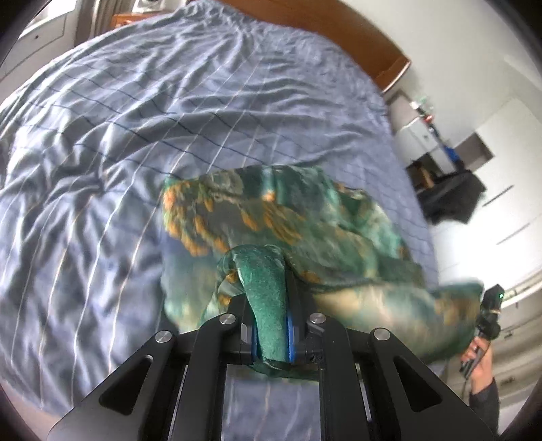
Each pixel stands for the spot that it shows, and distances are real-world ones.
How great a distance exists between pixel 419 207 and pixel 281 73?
0.813 m

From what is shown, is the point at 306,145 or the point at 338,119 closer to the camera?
the point at 306,145

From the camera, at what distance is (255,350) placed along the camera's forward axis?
2.80 inches

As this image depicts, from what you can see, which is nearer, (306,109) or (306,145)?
(306,145)

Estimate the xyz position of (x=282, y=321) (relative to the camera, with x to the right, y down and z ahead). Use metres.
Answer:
(0.005, 0.040, 0.082)

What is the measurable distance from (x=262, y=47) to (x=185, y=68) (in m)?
0.651

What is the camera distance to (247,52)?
2.150 feet

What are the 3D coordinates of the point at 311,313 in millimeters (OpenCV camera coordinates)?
(18, 37, 84)

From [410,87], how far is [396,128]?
57.8 cm

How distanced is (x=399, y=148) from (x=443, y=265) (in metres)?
1.412

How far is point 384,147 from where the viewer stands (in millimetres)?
883

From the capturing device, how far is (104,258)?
0.186 metres

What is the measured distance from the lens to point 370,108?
109.0 centimetres

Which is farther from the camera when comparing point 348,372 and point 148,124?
point 148,124

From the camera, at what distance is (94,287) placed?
0.543 ft

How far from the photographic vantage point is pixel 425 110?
147.6cm

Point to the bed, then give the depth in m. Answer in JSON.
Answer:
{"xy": [136, 119], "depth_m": 0.262}

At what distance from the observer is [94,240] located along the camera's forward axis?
186 millimetres
